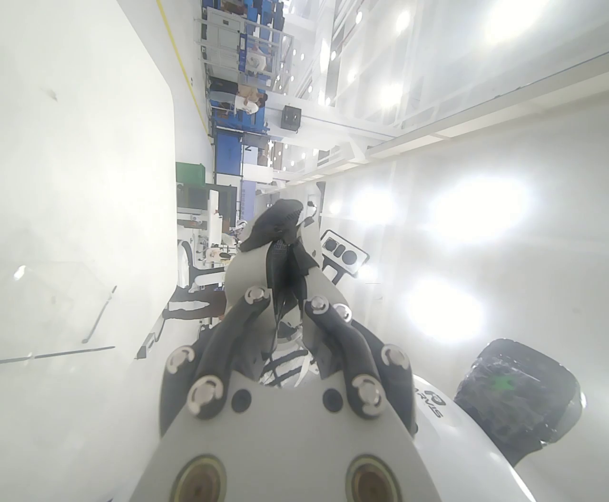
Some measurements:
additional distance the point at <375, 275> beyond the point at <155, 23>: 8.4 feet
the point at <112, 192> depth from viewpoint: 1.1 feet
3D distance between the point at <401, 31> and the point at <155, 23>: 14.3 feet
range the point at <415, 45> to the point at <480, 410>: 18.2 feet
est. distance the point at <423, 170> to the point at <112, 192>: 15.0 feet
